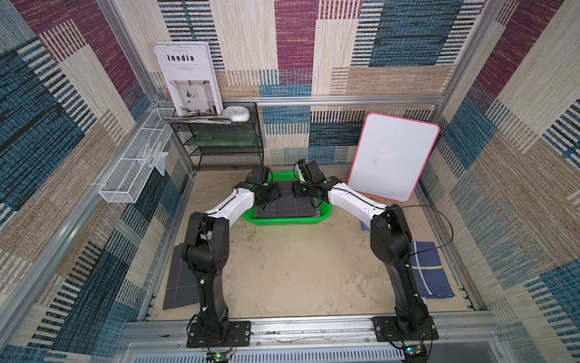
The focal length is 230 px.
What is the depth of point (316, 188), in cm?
74.4
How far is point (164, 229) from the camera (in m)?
1.01
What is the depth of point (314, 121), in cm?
106.5
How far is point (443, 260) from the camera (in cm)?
90.6
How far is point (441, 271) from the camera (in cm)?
86.4
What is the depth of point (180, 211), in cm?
112.9
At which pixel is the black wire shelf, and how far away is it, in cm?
(236, 145), 94.8 cm
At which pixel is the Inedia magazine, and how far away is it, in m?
(196, 93), 0.846 m
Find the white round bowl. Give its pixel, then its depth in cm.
(236, 113), 91.1 cm
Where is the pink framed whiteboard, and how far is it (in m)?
(393, 151), 0.940 m
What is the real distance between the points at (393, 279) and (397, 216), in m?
0.19
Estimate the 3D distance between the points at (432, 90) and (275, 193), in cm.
78.1
